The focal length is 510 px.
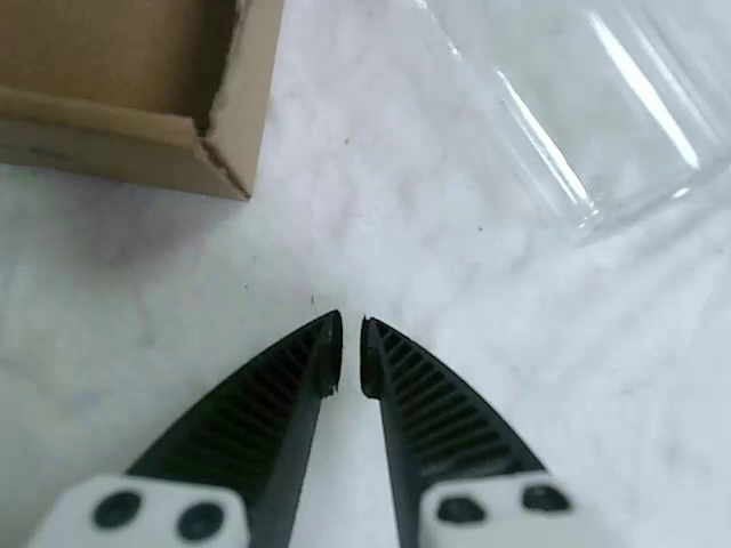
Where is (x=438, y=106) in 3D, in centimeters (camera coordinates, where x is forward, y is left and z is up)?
(18.7, -2.3, 6.1)

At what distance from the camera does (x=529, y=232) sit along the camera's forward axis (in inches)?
7.38

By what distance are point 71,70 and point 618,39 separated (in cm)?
19.4

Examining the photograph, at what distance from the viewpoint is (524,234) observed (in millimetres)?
187

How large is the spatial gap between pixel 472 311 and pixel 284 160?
8.5cm

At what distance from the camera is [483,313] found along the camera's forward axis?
184mm

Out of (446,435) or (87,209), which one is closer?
(446,435)

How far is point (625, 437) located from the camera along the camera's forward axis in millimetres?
186

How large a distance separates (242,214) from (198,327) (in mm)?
41

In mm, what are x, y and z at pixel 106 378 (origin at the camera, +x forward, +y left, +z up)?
(170, 88, -34)

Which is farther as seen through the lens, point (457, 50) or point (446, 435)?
point (457, 50)

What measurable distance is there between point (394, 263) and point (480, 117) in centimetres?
6.2

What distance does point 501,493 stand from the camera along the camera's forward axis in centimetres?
7.9

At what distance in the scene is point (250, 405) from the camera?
10.3 cm

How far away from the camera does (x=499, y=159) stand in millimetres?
188

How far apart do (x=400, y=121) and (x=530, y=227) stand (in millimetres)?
61

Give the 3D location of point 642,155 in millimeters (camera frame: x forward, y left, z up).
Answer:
(195, -101, 45)

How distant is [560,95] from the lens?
0.631 ft

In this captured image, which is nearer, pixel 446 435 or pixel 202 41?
pixel 446 435

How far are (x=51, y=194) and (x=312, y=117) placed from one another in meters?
0.091

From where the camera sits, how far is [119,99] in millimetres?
168
